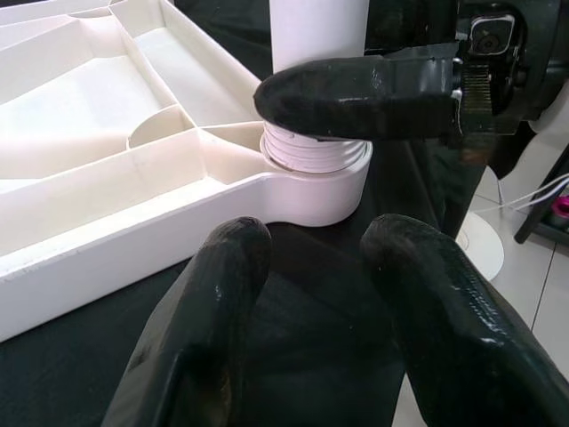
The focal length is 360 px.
What distance separates the spot at <57, 84> from the camera in meters? roughly 0.199 metres
ok so the spot at <92, 68> and the spot at <166, 123>, which one is further away from the camera in this shot the spot at <92, 68>
Is the camera closer to the spot at <201, 96> than to the spot at <185, 287>? Write 1 for yes and 0 for no. 0
I'd like the distance from the camera to the spot at <99, 125>. Use meters. roughly 0.170 metres
Determine whether the spot at <193, 54> is located at a distance greater than 0.41 metres from the camera. Write 1 for yes and 0 for no. 0
Q: distance between the spot at <99, 125> and the spot at <193, 54> in meters? roughly 0.076 metres
What's the length of the vector from the spot at <92, 68> to the spot at <201, 96> in meters? roughly 0.076 metres
